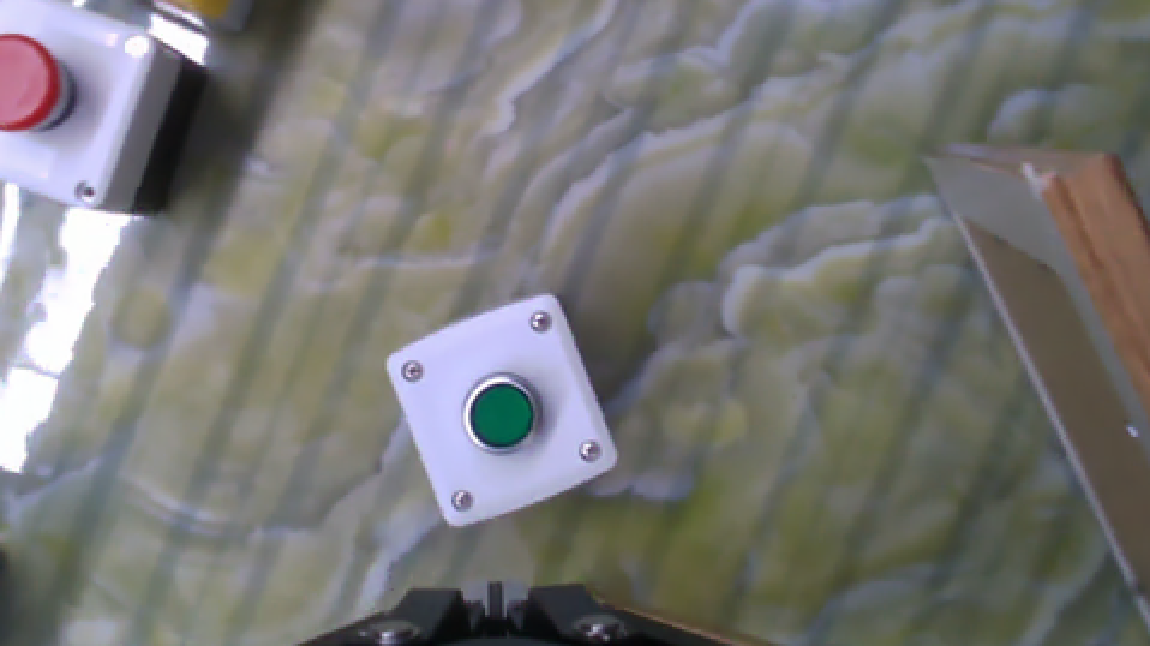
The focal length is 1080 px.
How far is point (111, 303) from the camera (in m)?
0.481
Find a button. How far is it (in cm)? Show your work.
Pixel: (15, 82)
Endpoints: (16, 34), (16, 130)
Apparent span = 130 - 34 = 96 px
Physical span ≈ 3.4 cm
Distance = focal length * physical span / apparent span = 1080 * 3.4 / 96 = 38.2 cm
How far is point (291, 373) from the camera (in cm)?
48.1
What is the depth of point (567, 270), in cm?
47.7
